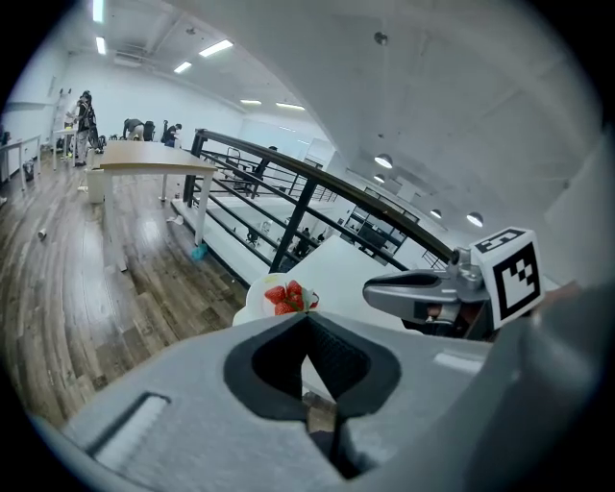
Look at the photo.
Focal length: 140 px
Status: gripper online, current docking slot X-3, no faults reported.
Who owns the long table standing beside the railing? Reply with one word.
Unknown
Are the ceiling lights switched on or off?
The ceiling lights are switched on.
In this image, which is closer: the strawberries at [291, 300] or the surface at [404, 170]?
the strawberries at [291, 300]
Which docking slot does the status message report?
Docking slot X-3
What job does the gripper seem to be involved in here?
Possibly handling strawberries
